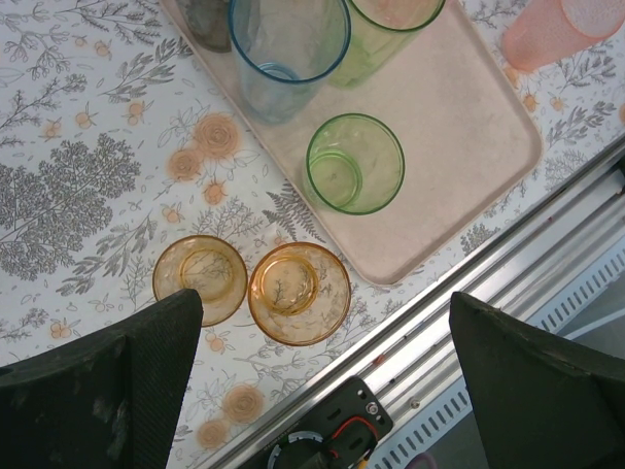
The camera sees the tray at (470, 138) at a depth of 449 millimeters.
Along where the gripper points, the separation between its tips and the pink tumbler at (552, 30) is 329 millimeters.
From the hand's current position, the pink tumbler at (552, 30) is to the right.
